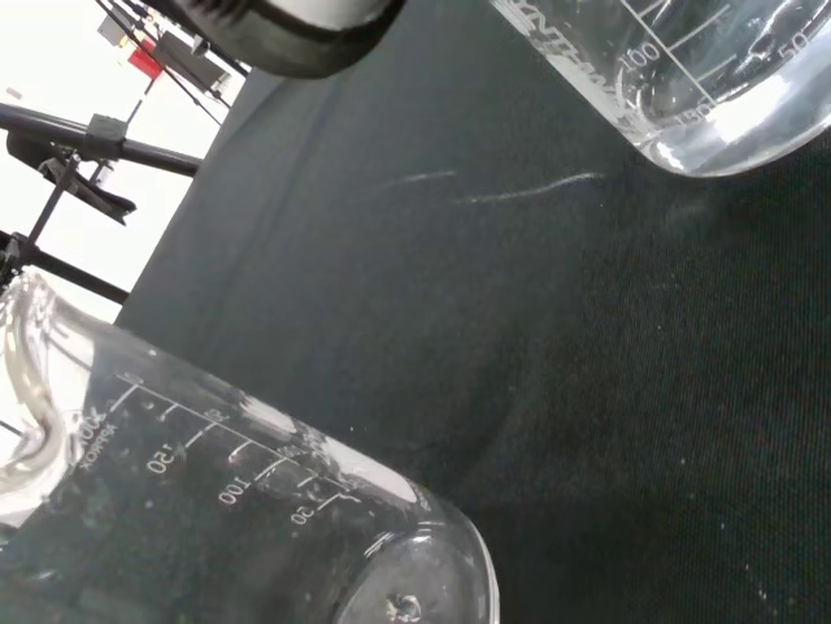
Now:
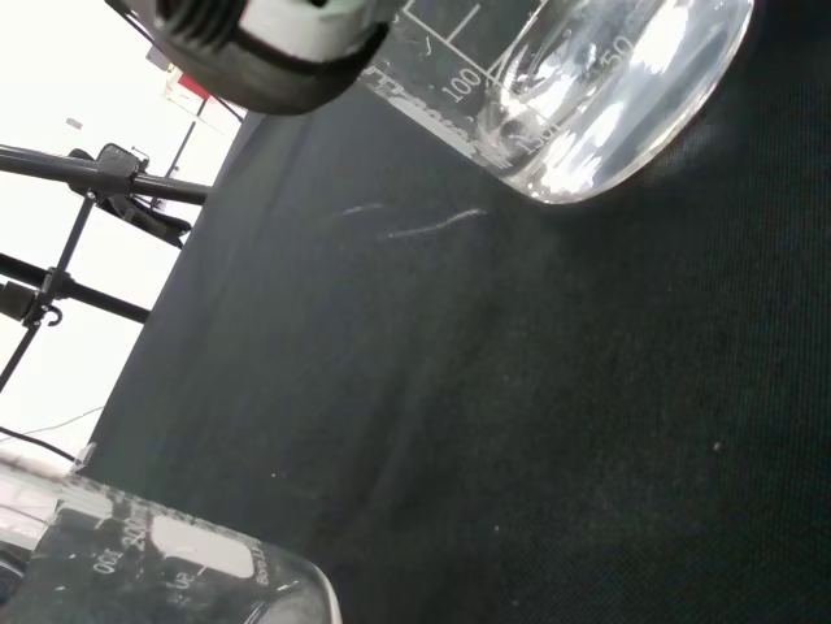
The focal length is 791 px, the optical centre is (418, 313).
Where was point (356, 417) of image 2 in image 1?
[459, 370]
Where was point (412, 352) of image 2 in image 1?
[525, 308]
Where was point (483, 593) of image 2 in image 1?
[670, 522]
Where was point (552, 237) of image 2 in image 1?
[698, 196]
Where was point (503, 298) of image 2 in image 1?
[642, 254]
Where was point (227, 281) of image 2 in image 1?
[246, 248]
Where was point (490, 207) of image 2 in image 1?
[608, 171]
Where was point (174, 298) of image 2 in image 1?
[169, 266]
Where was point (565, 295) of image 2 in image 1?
[727, 249]
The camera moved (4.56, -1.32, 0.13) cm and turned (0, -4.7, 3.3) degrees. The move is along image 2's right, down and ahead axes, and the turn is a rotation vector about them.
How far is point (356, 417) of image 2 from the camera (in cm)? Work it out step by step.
Same point in image 1: (459, 370)
Lens distortion: small
Without the rotation = (459, 370) rotated by (0, 4.7, -3.3) degrees = (528, 366)
Disparity in x = 528 - 356 = 172 px
Pixels from centre = 528 - 418 = 110 px
Depth = (focal length * move right - pixels from centre * move ahead) / disparity = (791 * 4.56 - 110 * 0.13) / 172 = (3606.96 - 14.3) / 172 = 3592.66 / 172 = 20.9 cm
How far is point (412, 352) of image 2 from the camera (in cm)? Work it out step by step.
Same point in image 1: (525, 308)
Lens distortion: small
Without the rotation = (525, 308) rotated by (0, 4.7, -3.3) degrees = (591, 300)
Disparity in x = 591 - 412 = 179 px
Pixels from centre = 591 - 418 = 173 px
Depth = (focal length * move right - pixels from centre * move ahead) / disparity = (791 * 4.56 - 173 * 0.13) / 179 = (3606.96 - 22.49) / 179 = 3584.47 / 179 = 20.0 cm
